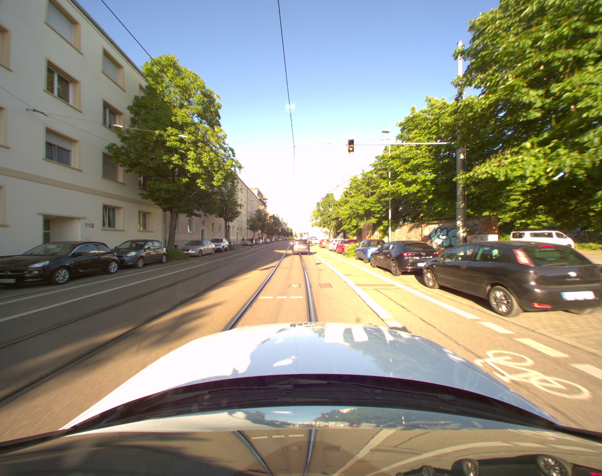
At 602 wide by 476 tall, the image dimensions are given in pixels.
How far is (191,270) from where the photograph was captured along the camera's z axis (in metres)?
10.8

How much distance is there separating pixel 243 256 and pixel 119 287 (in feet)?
37.8

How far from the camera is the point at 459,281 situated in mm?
5718

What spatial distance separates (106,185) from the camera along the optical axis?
14004 mm

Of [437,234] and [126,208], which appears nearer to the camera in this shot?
[437,234]

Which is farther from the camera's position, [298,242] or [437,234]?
[298,242]

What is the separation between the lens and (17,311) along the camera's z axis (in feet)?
15.7

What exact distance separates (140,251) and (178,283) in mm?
6487

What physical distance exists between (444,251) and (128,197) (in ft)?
62.9

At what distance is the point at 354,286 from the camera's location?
276 inches

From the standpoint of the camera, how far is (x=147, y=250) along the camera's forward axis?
1266 centimetres

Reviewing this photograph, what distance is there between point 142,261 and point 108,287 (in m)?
5.51

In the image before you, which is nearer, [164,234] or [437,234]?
[437,234]

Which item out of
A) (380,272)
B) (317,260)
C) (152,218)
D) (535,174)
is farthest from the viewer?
(152,218)

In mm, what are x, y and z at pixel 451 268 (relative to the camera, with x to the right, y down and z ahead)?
(3933, 850, 6064)

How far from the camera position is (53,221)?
1196 centimetres

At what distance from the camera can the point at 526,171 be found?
18.4ft

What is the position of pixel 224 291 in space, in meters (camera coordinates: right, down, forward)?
(-2.33, 1.55, 6.51)

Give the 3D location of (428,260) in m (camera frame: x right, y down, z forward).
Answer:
(4.04, 0.77, 7.39)

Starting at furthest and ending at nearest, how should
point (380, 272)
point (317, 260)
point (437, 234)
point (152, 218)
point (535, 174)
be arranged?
1. point (152, 218)
2. point (317, 260)
3. point (437, 234)
4. point (380, 272)
5. point (535, 174)

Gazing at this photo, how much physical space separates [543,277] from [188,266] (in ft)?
45.3

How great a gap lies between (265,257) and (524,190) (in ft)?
50.0

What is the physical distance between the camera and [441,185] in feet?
42.9
